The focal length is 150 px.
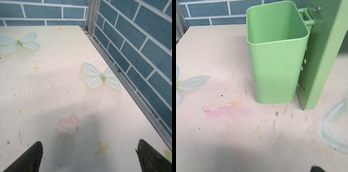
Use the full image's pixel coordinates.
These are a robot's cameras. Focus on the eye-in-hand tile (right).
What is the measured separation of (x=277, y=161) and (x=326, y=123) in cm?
8.1

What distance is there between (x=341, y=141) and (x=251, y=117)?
0.374 ft

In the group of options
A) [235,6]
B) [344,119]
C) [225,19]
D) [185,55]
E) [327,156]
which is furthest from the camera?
[225,19]

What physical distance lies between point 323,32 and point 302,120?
114 millimetres

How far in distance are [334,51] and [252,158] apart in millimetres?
140

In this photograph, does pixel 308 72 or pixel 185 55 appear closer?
pixel 308 72

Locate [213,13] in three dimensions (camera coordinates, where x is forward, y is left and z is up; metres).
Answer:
(0.439, 0.149, 0.203)

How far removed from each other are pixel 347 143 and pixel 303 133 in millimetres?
48

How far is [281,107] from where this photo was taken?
0.239 m

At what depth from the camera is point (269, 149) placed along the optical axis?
19.7 cm

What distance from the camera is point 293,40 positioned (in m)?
0.161

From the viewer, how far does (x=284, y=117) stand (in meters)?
0.229

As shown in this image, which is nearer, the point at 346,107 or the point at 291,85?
the point at 291,85

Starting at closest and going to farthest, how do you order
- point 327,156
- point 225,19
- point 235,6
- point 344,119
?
point 327,156, point 344,119, point 235,6, point 225,19

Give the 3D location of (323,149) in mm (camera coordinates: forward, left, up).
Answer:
(201, -70, -70)

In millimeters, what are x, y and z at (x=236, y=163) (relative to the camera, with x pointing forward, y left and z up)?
(185, 33, -88)

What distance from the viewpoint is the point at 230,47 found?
0.353m

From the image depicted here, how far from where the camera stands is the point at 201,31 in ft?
1.338

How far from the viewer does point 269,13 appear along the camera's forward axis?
225mm

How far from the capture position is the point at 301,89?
0.766 ft

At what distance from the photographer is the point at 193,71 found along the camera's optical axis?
301mm

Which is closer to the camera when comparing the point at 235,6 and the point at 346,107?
the point at 346,107

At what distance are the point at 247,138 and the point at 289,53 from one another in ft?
0.375
